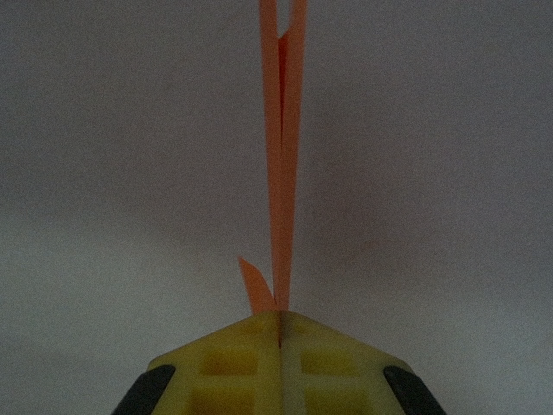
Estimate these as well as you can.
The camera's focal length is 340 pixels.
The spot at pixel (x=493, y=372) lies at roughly 7.2 inches from the camera.
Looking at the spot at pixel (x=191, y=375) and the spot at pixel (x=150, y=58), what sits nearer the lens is the spot at pixel (x=191, y=375).
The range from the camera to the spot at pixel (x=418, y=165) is 7.6 inches.
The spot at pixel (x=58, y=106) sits 9.7 inches from the camera.
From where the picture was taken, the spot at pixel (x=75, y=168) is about 9.6 inches away.
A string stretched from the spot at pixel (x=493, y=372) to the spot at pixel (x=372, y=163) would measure 5.2 inches.
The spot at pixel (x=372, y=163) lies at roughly 7.8 inches from the camera.
